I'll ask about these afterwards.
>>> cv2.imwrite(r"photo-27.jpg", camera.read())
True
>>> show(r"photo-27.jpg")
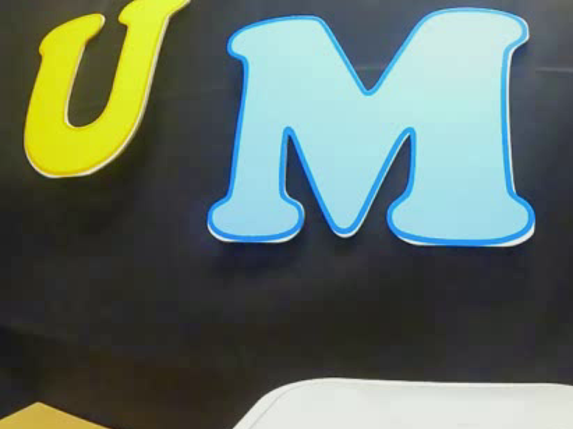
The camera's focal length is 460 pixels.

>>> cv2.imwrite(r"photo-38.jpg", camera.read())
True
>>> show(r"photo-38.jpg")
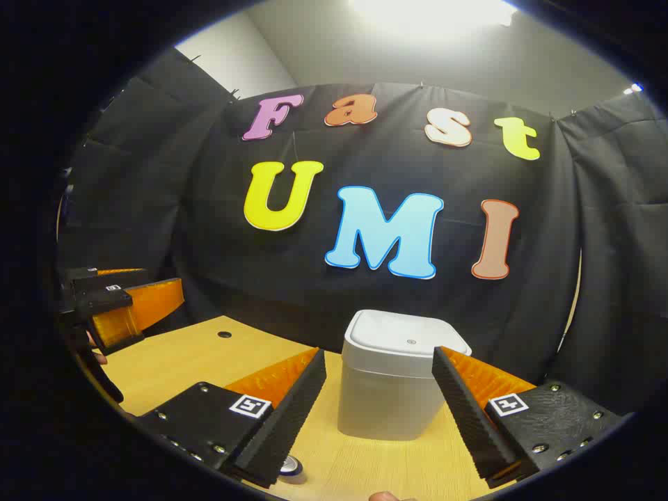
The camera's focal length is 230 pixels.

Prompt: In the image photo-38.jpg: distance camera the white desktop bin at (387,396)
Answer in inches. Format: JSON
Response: {"value_in": 10.3}

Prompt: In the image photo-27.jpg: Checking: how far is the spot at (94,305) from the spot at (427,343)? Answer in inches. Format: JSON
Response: {"value_in": 17.9}

